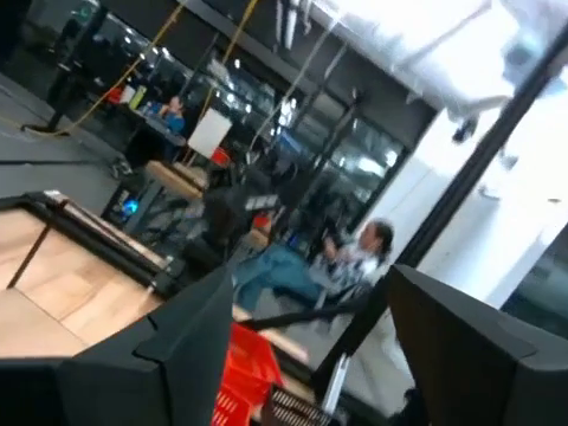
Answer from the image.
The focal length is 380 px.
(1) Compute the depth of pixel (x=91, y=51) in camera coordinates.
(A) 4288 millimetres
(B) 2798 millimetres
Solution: A
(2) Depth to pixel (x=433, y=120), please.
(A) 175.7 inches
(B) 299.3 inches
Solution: A
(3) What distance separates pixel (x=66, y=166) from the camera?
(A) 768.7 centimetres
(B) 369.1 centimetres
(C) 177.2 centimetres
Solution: B
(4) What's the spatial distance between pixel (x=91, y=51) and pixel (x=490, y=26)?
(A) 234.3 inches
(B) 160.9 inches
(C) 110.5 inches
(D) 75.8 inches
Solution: B
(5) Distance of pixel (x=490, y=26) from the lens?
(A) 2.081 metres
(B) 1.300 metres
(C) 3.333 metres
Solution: C
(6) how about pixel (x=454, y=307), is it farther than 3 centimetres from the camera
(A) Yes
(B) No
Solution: A
